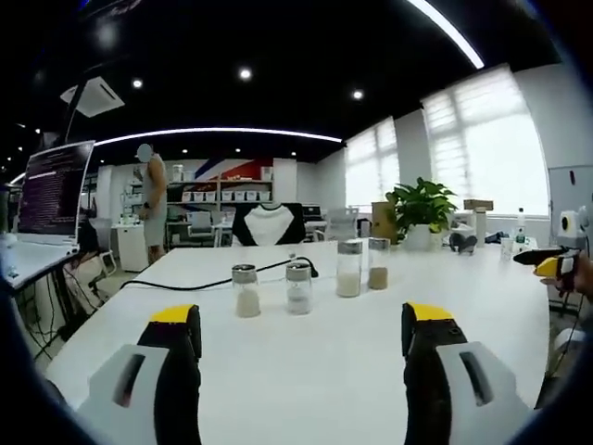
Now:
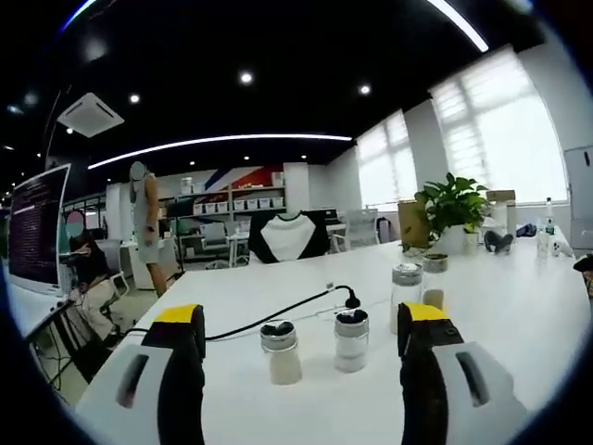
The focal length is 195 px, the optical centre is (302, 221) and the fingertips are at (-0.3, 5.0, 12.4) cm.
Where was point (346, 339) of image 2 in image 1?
[293, 285]
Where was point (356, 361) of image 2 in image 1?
[301, 304]
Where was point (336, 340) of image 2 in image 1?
[287, 288]
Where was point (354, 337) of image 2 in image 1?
[298, 283]
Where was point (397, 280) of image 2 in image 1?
[341, 250]
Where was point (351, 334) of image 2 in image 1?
[296, 279]
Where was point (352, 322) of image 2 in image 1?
[297, 268]
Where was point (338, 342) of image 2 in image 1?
[288, 289]
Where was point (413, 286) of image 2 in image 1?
[354, 254]
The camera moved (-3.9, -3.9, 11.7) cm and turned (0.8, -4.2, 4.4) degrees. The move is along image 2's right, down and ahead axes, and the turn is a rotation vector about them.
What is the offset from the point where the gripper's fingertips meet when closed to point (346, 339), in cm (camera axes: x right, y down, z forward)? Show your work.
Match in image 1: (293, 285)
Lens distortion: too large to triangulate
Estimated depth ≈ 21.0 cm
Right of the camera ≈ 5.6 cm
Down from the camera ≈ 15.1 cm
From the fingertips = (right, down, depth) - fingertips = (5.6, 15.1, 21.0) - (-0.3, 5.0, 12.4) = (5.9, 10.1, 8.6) cm
Between the fingers? no
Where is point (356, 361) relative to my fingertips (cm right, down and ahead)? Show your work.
Match in image 1: (301, 304)
Lens distortion: too large to triangulate
Estimated depth ≈ 20.9 cm
Right of the camera ≈ 7.4 cm
Down from the camera ≈ 19.2 cm
From the fingertips = (right, down, depth) - fingertips = (7.4, 19.2, 20.9) - (-0.3, 5.0, 12.4) = (7.7, 14.2, 8.5) cm
Between the fingers? no
